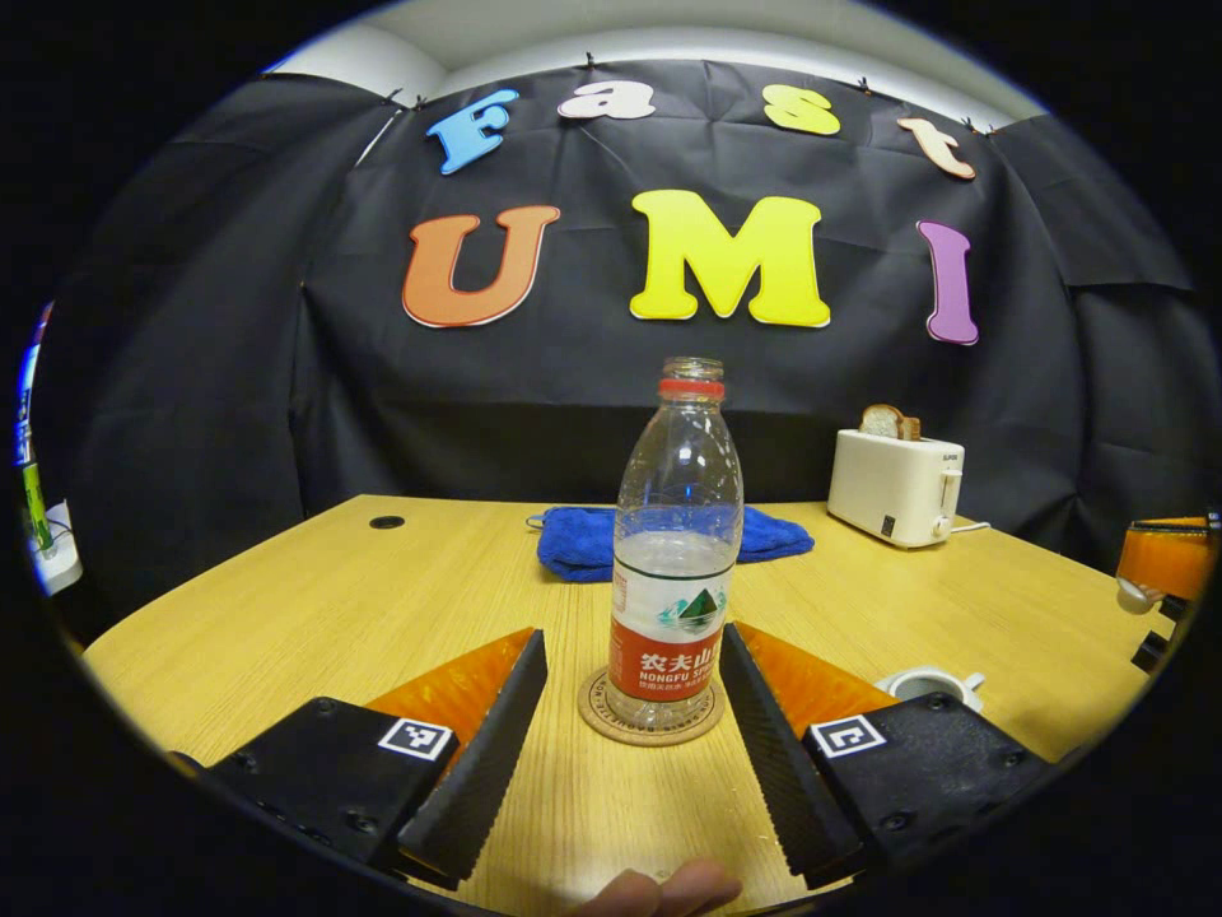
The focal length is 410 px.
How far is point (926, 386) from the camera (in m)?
0.60
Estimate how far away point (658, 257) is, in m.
0.56
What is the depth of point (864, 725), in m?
0.07
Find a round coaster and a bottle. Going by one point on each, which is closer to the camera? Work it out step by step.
Round coaster: at (595, 708), depth ≈ 19.0 cm
Bottle: at (679, 507), depth ≈ 15.7 cm
Compare the depths: 15.7 < 19.0
Closer: bottle
